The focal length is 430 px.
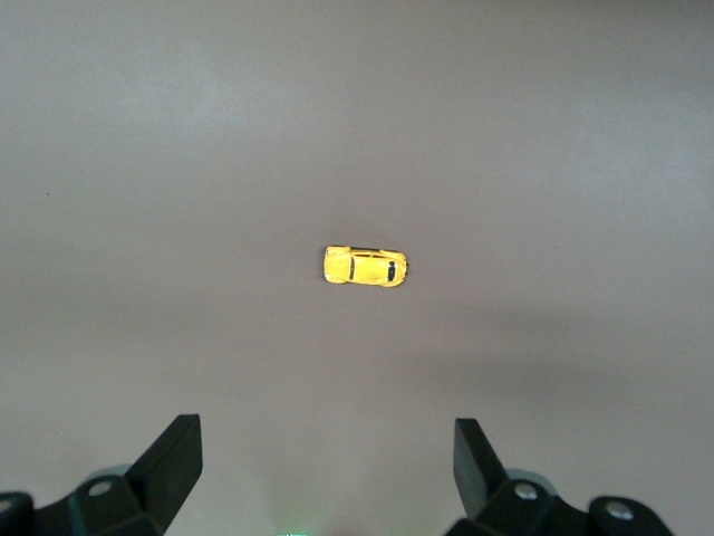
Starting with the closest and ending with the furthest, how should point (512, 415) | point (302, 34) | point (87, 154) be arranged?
point (302, 34), point (87, 154), point (512, 415)

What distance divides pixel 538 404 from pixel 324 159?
449 mm

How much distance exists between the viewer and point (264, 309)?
23.22 inches

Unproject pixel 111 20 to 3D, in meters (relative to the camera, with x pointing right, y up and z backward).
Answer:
(-0.303, 0.304, -0.521)

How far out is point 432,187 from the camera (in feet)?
1.810

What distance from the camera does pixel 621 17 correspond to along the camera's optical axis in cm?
50.7

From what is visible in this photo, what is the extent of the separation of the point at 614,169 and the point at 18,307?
0.821 meters

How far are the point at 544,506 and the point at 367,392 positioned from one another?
1.724 ft

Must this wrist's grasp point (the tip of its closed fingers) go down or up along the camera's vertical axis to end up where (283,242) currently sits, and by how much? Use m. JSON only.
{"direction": "up", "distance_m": 0.095}

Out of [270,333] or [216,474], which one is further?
[216,474]

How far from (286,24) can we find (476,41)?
23.1 cm

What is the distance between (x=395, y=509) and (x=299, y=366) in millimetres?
269

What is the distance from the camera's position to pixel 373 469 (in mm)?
635

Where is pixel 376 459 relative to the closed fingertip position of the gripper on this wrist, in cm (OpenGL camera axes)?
(3.5, -21.9, -46.7)

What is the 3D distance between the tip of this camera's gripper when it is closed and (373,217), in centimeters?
41.9

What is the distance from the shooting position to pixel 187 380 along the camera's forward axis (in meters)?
0.614

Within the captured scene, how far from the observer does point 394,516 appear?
65.0cm

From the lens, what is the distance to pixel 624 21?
507 mm

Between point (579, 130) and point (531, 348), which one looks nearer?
point (579, 130)

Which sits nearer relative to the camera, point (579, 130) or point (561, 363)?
point (579, 130)

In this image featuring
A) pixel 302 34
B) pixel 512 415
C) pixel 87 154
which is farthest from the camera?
pixel 512 415

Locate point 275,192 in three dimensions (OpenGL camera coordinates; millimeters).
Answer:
(-109, 100, -558)

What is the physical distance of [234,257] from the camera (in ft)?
1.891

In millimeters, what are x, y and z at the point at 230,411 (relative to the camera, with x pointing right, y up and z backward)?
(-187, -205, -622)

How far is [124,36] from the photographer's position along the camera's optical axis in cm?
52.5

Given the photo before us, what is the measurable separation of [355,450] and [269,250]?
316mm

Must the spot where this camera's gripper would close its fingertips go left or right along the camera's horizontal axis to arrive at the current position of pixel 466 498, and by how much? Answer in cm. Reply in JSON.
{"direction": "right", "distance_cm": 4.4}
